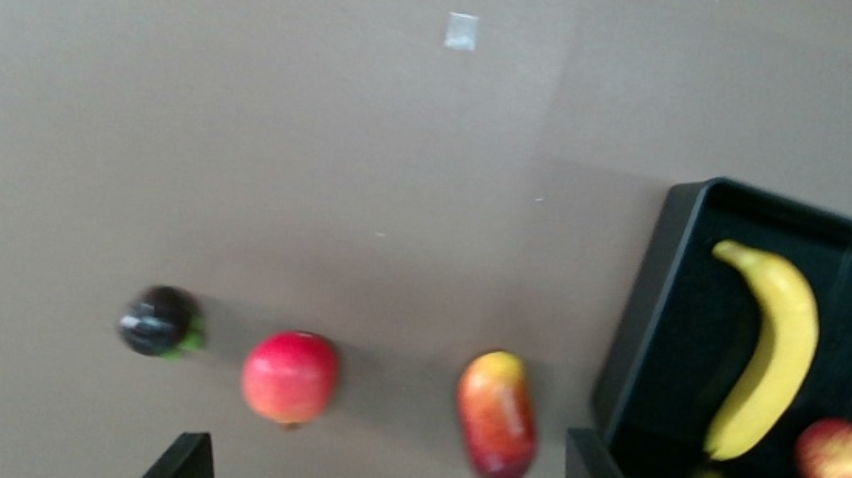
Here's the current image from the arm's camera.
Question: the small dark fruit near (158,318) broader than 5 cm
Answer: yes

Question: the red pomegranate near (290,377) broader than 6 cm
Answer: yes

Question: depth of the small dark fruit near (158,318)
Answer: About 51.4 cm from the camera.

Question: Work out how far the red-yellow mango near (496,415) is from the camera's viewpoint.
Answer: It's 50.6 cm away.

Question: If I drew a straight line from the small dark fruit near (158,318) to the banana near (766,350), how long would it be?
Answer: Roughly 52.4 cm in a straight line.

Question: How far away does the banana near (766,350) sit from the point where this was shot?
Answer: Estimated at 51.0 cm.

